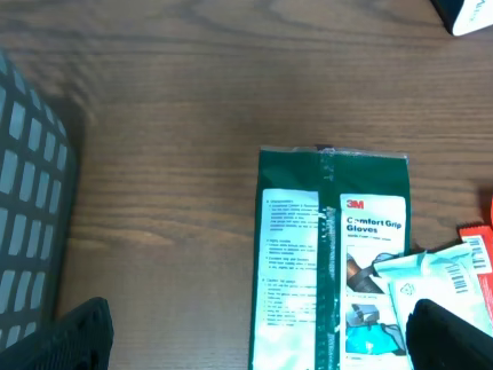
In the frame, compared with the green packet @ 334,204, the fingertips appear lower.
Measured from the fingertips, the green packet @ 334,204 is 24.6 cm away.
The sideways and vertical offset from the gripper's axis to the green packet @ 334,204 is 6.9 cm right and 8.6 cm down.
